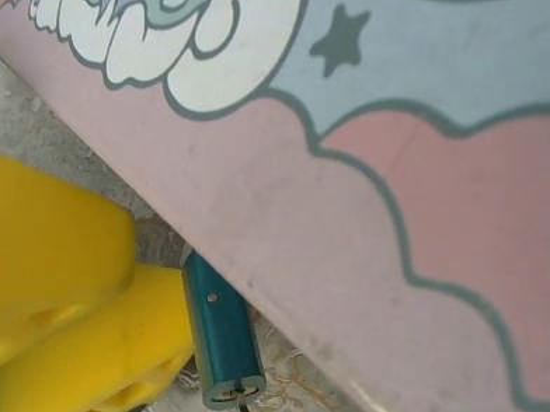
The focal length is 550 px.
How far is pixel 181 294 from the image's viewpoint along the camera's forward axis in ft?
0.398

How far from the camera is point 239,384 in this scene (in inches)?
3.51

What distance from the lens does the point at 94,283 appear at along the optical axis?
0.083 m

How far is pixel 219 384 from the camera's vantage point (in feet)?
0.285

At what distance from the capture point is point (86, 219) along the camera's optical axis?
0.283 feet

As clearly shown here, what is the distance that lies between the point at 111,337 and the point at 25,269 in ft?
0.161

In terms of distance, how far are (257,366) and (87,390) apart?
0.050m

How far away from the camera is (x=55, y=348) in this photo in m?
0.125

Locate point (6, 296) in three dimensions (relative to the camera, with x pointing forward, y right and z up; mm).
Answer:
(74, -38, -13)

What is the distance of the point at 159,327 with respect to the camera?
0.120 m

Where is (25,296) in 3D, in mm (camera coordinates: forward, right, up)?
(76, -36, -13)

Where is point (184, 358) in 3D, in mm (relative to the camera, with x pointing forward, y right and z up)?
(123, -21, -35)

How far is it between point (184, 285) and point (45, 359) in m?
0.052

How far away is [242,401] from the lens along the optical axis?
9.3 centimetres

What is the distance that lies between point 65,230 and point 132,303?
4.5 cm

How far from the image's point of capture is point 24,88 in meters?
0.318
